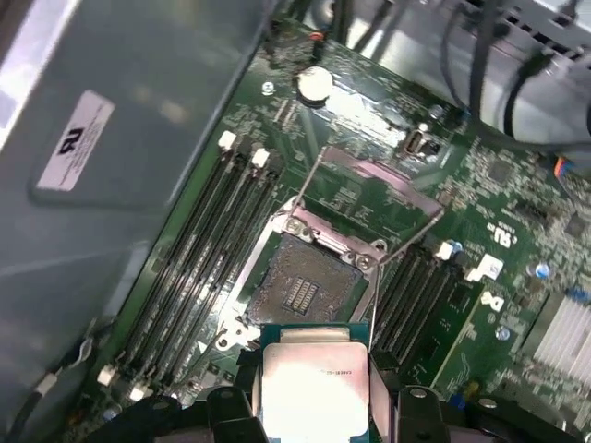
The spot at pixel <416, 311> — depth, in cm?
21.8
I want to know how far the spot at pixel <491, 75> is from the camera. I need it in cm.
23.3
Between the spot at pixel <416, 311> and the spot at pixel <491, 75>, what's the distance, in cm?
15.9
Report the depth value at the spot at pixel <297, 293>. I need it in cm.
21.8
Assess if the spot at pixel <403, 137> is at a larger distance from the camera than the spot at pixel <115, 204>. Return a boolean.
True
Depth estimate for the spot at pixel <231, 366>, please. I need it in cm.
22.1
